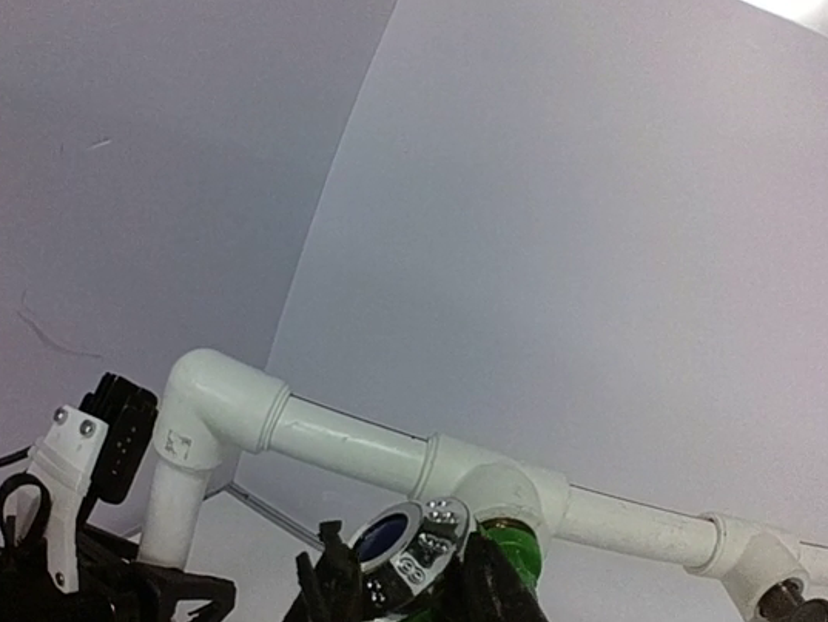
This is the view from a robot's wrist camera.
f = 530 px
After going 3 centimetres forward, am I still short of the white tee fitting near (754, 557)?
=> yes
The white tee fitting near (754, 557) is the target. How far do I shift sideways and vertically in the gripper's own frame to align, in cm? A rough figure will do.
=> right 17 centimetres, down 11 centimetres
